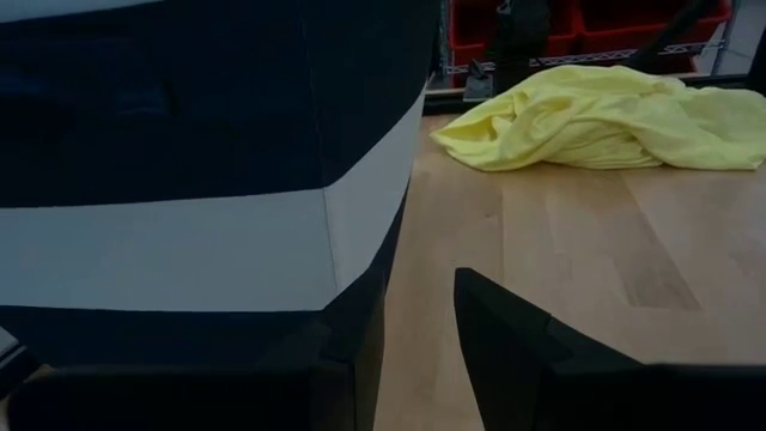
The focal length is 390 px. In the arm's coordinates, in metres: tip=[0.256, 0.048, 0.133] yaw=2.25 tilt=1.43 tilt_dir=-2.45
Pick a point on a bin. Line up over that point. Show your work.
Bin: pixel (180, 240)
Spot straight below the gripper: below the picture
Gap right in the picture ~ -0.101 m
Gap up in the picture ~ 0.056 m
Picture right, in the arm's axes = (cos(yaw), sin(yaw)) = (cos(2.25), sin(2.25)) = (-0.628, 0.778)
Picture up, in the arm's axes = (-sin(yaw), cos(yaw)) = (-0.778, -0.628)
Move = gap right * picture right + gap up * picture up = -0.101 * (-0.628, 0.778) + 0.056 * (-0.778, -0.628) = (0.020, -0.114) m
Goal = tip + move = (0.256, 0.048) + (0.020, -0.114) = (0.276, -0.066) m
Length of the move = sqrt(0.020**2 + (-0.114)**2) = 0.116 m
Lined up to begin with (within 0.02 m)? 0.116 >= 0.02, so no
